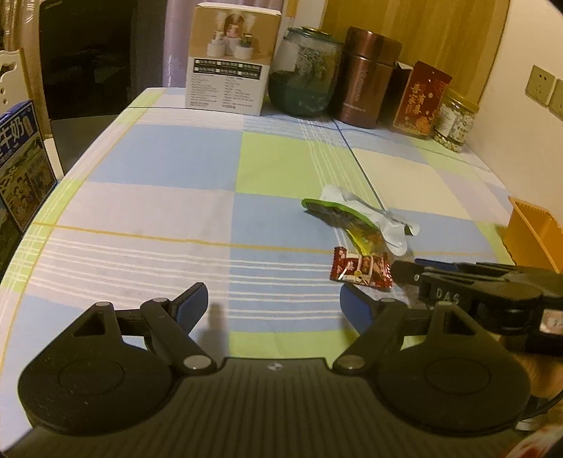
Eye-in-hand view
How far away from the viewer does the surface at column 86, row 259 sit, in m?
Around 0.175 m

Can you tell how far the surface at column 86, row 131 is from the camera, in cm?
Around 57.5 cm

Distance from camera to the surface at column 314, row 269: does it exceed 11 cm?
Yes

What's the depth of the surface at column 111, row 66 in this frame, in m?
Around 0.467 m

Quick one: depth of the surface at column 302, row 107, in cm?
Around 43.2 cm

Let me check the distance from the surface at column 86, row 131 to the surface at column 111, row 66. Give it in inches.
Around 8.4 in

